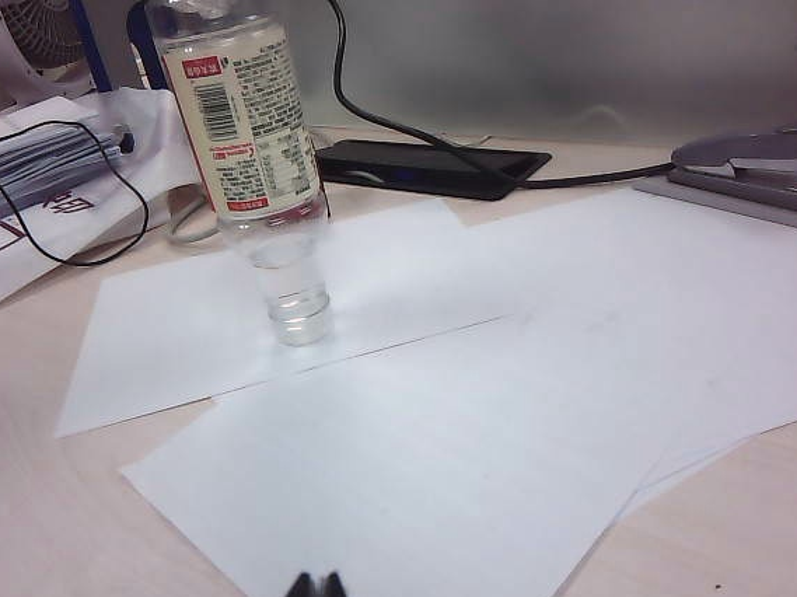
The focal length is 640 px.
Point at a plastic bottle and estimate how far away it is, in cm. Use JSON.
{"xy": [223, 48], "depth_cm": 30.3}
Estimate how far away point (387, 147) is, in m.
0.69
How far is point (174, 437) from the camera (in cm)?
35.0
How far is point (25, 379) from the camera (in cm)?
42.6
